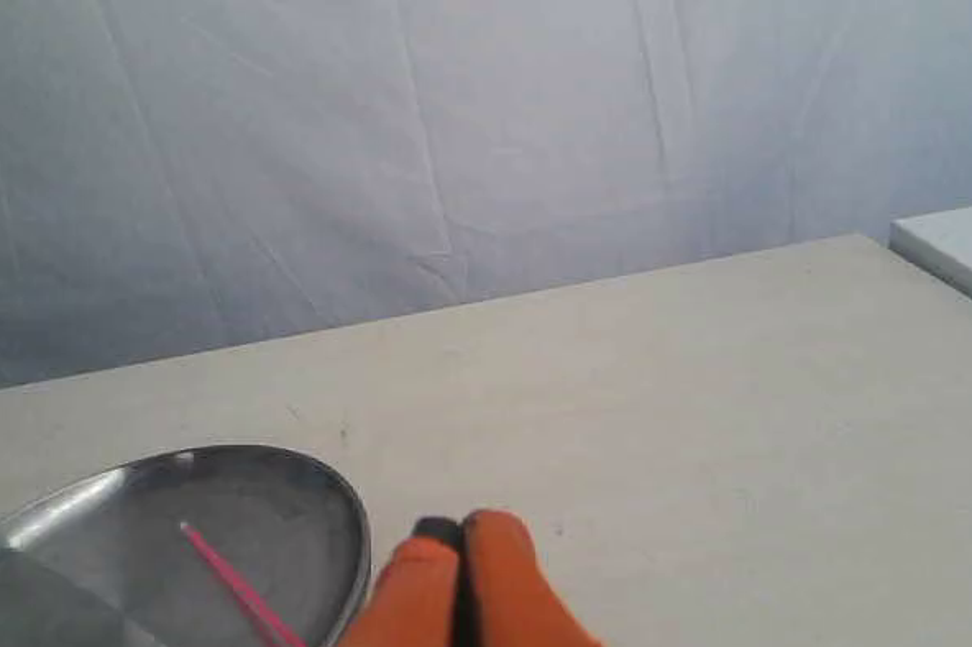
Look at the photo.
[request] Where does the stick seen at (242, 593) lie vertically with respect to the gripper's line of approach, according to the wrist camera? Tell me briefly.
[reply] Around 18.1 centimeters down, I think.
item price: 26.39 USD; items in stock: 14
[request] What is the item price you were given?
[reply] 26.39 USD
[request] Where do I need to move, side to side and up and down, to be pointing at the plate seen at (43, 624)? Tell me briefly.
[reply] Translate 21.2 centimeters to the left and 19.9 centimeters down.
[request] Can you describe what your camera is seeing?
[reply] A round metal plate with a thin pink stick on it sits on a pale wooden table in front of a light hanging cloth, with orange gripper fingers at the bottom.
[request] Tell me the distance from the viewpoint to the plate seen at (43, 624). Tell me briefly.
[reply] Approximately 41.5 centimeters.
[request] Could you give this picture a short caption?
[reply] Pink stick on a metal plate
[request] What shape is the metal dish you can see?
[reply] Round
[request] My fingers vs the stick seen at (242, 593): how far apart, left to right? Tell me briefly.
[reply] Probably 11.0 centimeters to the left.
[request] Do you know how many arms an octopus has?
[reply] An octopus has eight arms.
